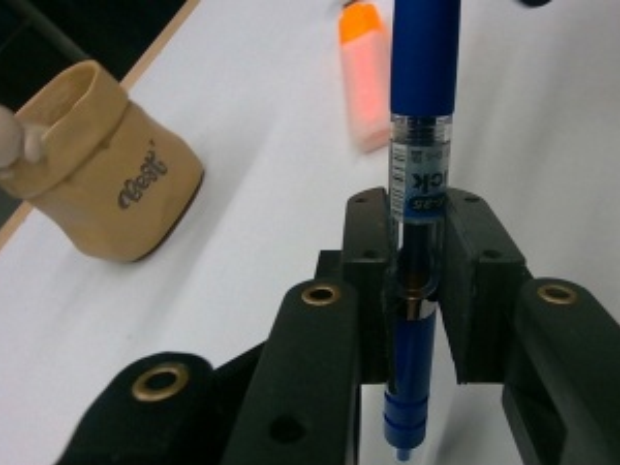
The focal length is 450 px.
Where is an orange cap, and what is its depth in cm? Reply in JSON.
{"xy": [360, 21], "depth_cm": 25.8}
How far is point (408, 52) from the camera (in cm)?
7.6
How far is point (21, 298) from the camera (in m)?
0.295
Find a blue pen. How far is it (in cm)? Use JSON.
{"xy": [412, 362], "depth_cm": 10.1}
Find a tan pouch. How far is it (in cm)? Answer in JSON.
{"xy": [114, 180], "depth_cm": 22.4}
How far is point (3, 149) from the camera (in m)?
0.188
